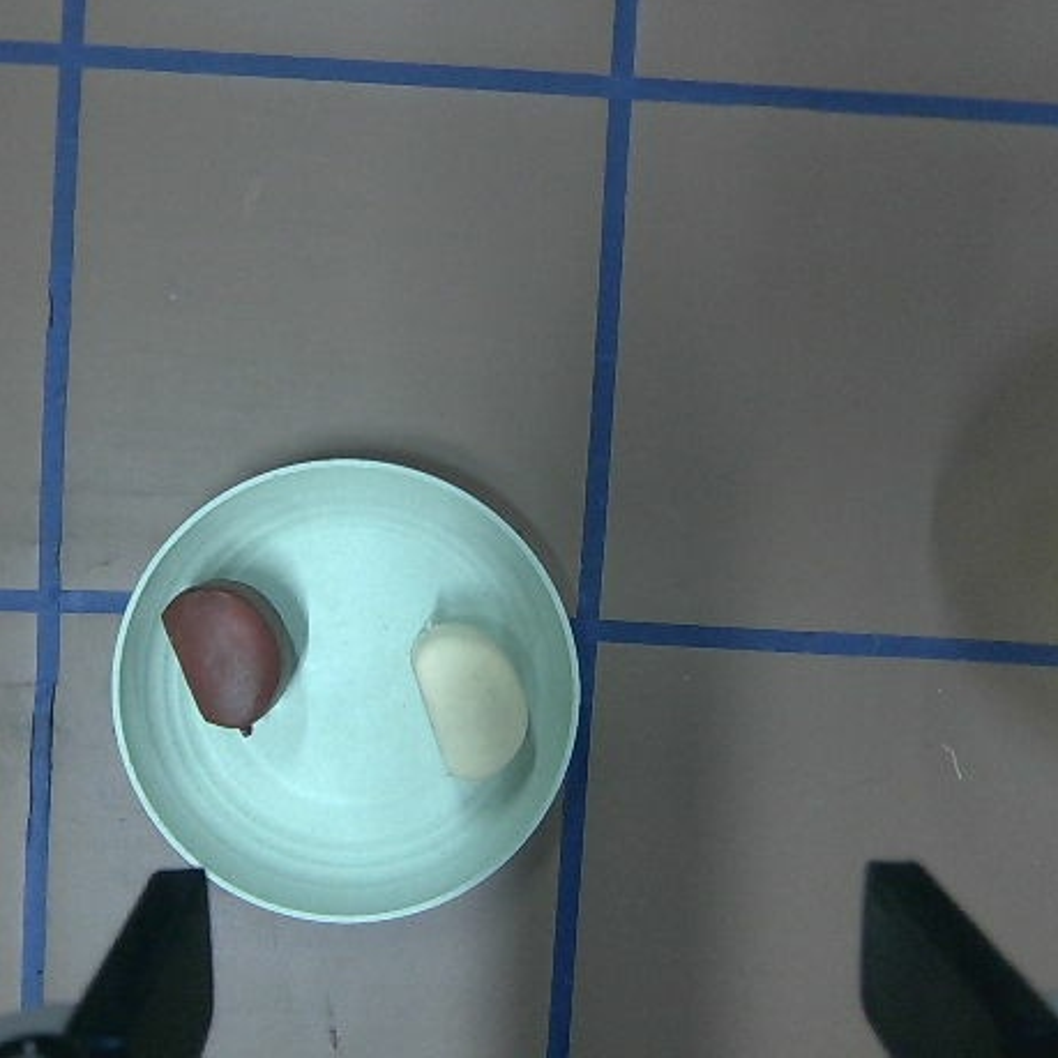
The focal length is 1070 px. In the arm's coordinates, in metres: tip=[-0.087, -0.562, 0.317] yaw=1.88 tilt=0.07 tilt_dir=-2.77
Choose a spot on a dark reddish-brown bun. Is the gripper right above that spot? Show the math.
Dark reddish-brown bun: at (229, 655)
Going straight down, the gripper lands at: (478, 608)
Offset right in the picture ≈ -0.105 m
Offset up in the picture ≈ -0.014 m
Picture right, in the arm's axes = (cos(yaw), sin(yaw)) = (cos(1.88), sin(1.88)) = (-0.304, 0.953)
Picture up, in the arm's axes = (-sin(yaw), cos(yaw)) = (-0.953, -0.304)
Move = offset right · picture right + offset up · picture up = -0.105 · (-0.304, 0.953) + (-0.014) · (-0.953, -0.304) = (0.045, -0.096) m
Goal = tip + move = (-0.087, -0.562) + (0.045, -0.096) = (-0.042, -0.658) m
Length of the move = √(0.045² + (-0.096)²) = 0.106 m
Lined up (within 0.02 m)? 0.106 ≥ 0.02, so no
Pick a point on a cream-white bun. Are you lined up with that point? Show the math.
Cream-white bun: at (469, 694)
Going straight down, the gripper lands at: (478, 608)
Offset right in the picture ≈ -0.005 m
Offset up in the picture ≈ -0.032 m
Picture right, in the arm's axes = (cos(yaw), sin(yaw)) = (cos(1.88), sin(1.88)) = (-0.304, 0.953)
Picture up, in the arm's axes = (-sin(yaw), cos(yaw)) = (-0.953, -0.304)
Move = offset right · picture right + offset up · picture up = -0.005 · (-0.304, 0.953) + (-0.032) · (-0.953, -0.304) = (0.032, 0.005) m
Goal = tip + move = (-0.087, -0.562) + (0.032, 0.005) = (-0.055, -0.557) m
Length of the move = √(0.032² + 0.005²) = 0.032 m
Lined up (within 0.02 m)? 0.032 ≥ 0.02, so no
